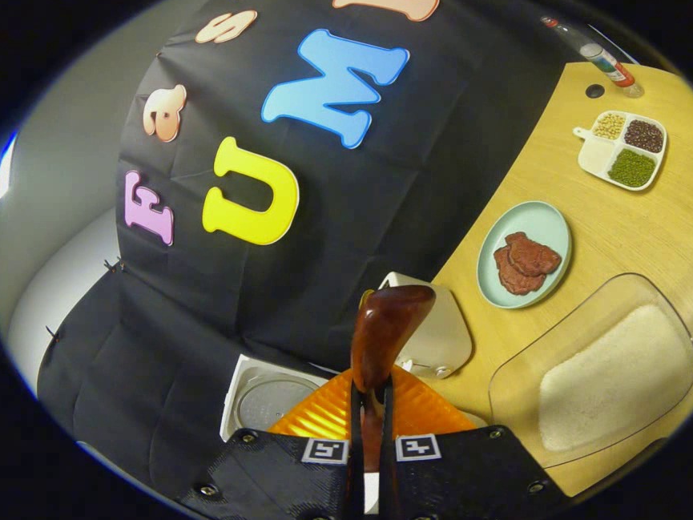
How far away from the viewer does the spot at pixel (479, 275) sit? Use m. Number only.
Answer: 0.462
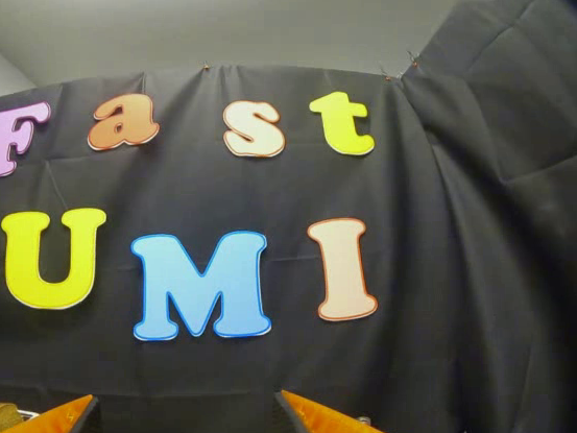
How far away from the viewer does the spot at pixel (406, 209) sit? Use m. Number only.
Answer: 0.990
